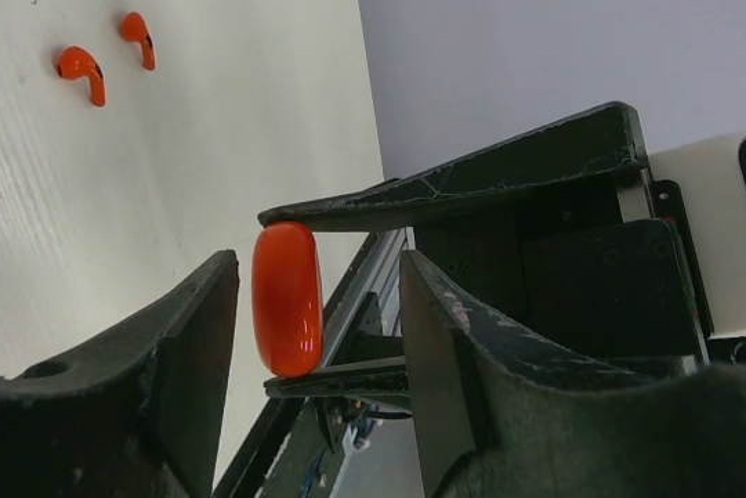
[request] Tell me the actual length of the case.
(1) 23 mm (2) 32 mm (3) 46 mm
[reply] 3
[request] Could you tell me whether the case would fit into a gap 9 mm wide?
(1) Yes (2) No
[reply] 2
